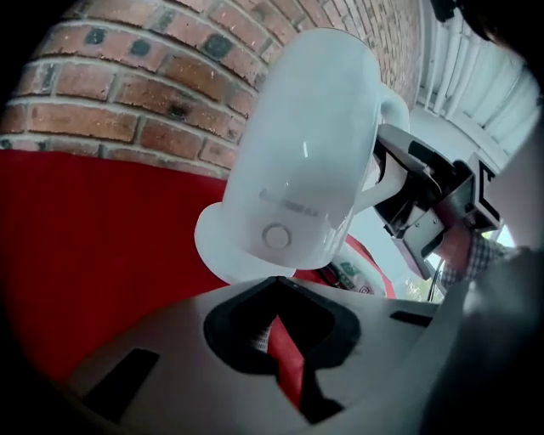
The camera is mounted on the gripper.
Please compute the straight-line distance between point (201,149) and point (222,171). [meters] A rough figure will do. approx 0.07 meters
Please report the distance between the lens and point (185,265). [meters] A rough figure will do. Looks like 0.10 meters.
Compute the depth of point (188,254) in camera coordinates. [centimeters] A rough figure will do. Around 11 centimeters.
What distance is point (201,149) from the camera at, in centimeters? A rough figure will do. Somewhere near 22 centimeters.
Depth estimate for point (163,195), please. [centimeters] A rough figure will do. That's 14 centimeters.
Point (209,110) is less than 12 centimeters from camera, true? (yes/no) No
